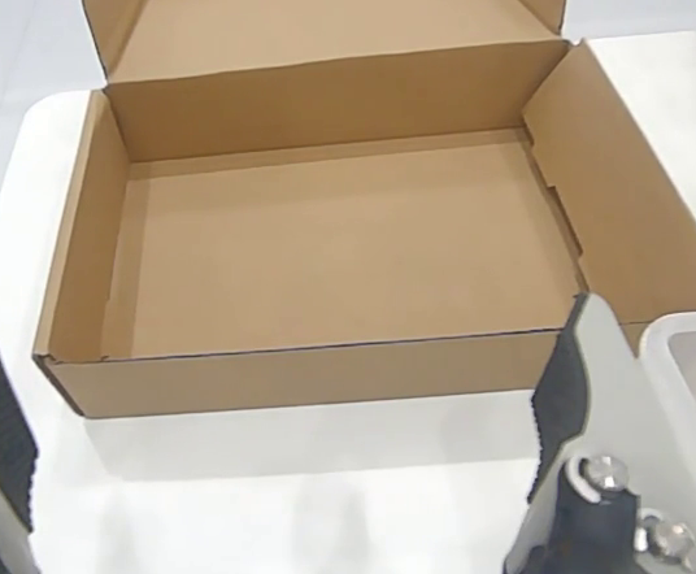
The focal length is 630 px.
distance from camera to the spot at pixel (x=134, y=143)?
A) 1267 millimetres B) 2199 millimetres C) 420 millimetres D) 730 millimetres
C

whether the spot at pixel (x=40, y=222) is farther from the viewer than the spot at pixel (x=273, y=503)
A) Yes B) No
A

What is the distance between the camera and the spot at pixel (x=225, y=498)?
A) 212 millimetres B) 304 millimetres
B

